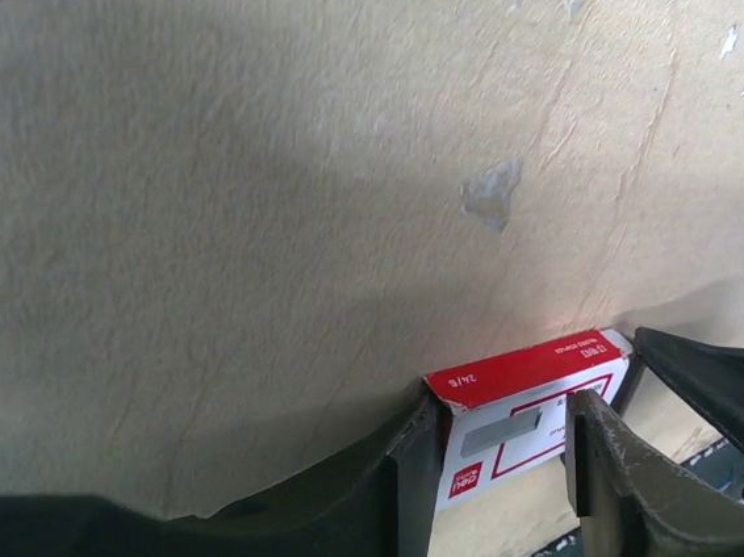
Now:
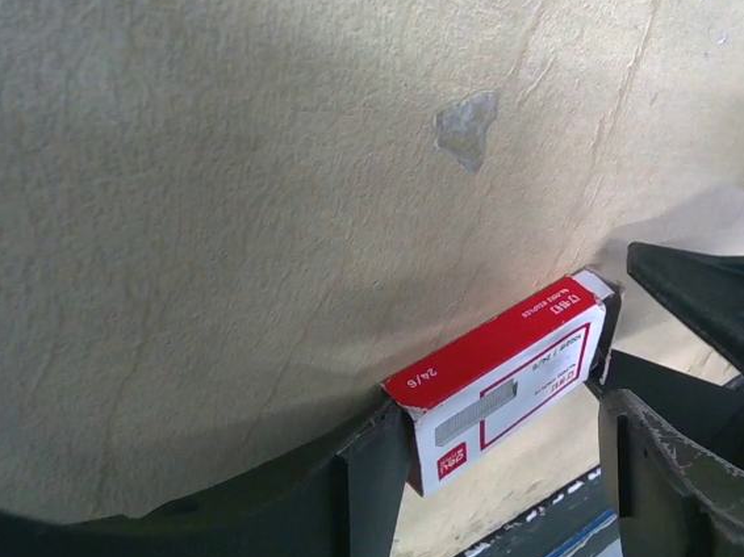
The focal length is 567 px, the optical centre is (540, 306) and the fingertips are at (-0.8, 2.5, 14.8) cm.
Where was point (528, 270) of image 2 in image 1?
[555, 315]
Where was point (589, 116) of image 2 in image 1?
[611, 172]
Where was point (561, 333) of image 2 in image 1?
[587, 376]
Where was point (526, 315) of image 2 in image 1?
[558, 352]
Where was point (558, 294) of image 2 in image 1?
[586, 342]
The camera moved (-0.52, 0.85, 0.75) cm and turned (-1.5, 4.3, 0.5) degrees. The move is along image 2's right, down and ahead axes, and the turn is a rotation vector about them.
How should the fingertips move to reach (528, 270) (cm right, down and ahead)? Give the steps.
Same point in image 1: (555, 315)
Lens distortion: small
With the camera's turn undone = (555, 315) rotated by (1.5, -4.3, -0.5) degrees = (512, 300)
Disparity in y = 300 − 270 = 30 px
Pixels from centre = 300 − 306 = -6 px
Depth = (focal length × move down − pixels from centre × move ahead) / disparity = (567 × 0.85 − (-6) × 0.75) / 30 = (481.95 − (-4.5)) / 30 = 486.45 / 30 = 16.2 cm
Right of the camera = (x − centre x) × depth / focal length = (528 − 540) × 16.2 / 567 = -0.3 cm
Down from the camera = (y − centre y) × depth / focal length = (270 − 306) × 16.2 / 567 = -1.0 cm
Offset = (right, down, depth) − fingertips = (-0.3, -1.0, 16.2) − (-0.8, 2.5, 14.8) = (0.5, -3.5, 1.4) cm
Between the fingers? no
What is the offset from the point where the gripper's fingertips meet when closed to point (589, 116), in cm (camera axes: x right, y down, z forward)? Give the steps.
Same point in image 1: (611, 172)
Lens distortion: small
With the camera's turn undone = (611, 172) rotated by (1.5, -4.3, -0.5) degrees = (567, 157)
Disparity in y = 157 − 116 = 41 px
Pixels from centre = 157 − 306 = -149 px
Depth = (focal length × move down − pixels from centre × move ahead) / disparity = (567 × 0.85 − (-149) × 0.75) / 41 = (481.95 − (-111.75)) / 41 = 593.7 / 41 = 14.5 cm
Right of the camera = (x − centre x) × depth / focal length = (589 − 540) × 14.5 / 567 = 1.3 cm
Down from the camera = (y − centre y) × depth / focal length = (116 − 306) × 14.5 / 567 = -4.9 cm
Offset = (right, down, depth) − fingertips = (1.3, -4.9, 14.5) − (-0.8, 2.5, 14.8) = (2.1, -7.4, -0.3) cm
Between the fingers? no
